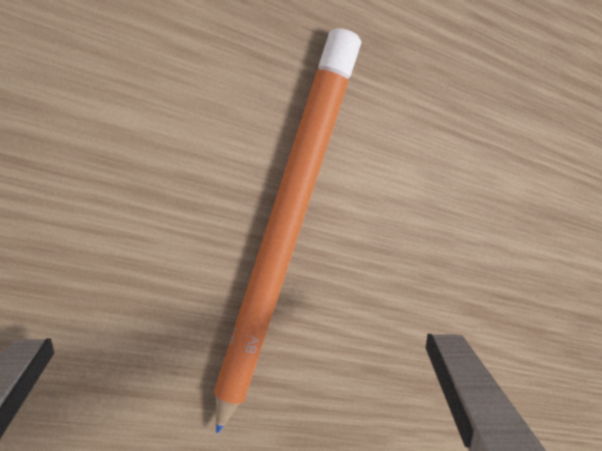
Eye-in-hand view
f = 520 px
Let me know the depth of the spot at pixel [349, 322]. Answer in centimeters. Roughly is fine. 15
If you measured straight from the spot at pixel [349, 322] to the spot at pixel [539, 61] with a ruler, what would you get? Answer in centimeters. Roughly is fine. 10
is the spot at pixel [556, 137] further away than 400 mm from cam nope
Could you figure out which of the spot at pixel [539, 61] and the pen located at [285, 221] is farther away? spot at pixel [539, 61]
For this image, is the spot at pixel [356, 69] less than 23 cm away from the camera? yep
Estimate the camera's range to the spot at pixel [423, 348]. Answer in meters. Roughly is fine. 0.17
